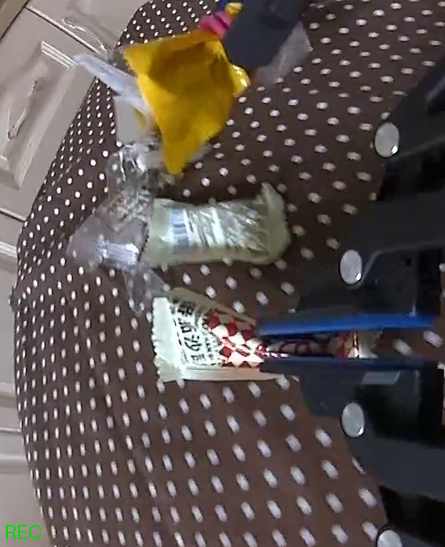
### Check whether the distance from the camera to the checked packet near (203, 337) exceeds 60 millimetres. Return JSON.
{"estimate": true}

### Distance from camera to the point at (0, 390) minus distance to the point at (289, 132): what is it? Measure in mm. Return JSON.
{"estimate_mm": 493}

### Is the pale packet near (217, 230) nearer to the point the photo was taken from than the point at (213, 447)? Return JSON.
{"estimate": false}

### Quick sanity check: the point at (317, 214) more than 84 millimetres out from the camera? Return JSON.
{"estimate": true}

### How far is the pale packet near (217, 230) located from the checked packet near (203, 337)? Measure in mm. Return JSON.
{"estimate_mm": 64}

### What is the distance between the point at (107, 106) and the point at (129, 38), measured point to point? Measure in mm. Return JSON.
{"estimate_mm": 87}

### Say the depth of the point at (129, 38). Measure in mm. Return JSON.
{"estimate_mm": 327}

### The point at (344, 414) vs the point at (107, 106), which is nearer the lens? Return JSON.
{"estimate": "point at (344, 414)"}

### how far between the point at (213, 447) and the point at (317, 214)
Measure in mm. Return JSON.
{"estimate_mm": 105}

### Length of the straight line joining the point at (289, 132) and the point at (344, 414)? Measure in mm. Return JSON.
{"estimate_mm": 145}

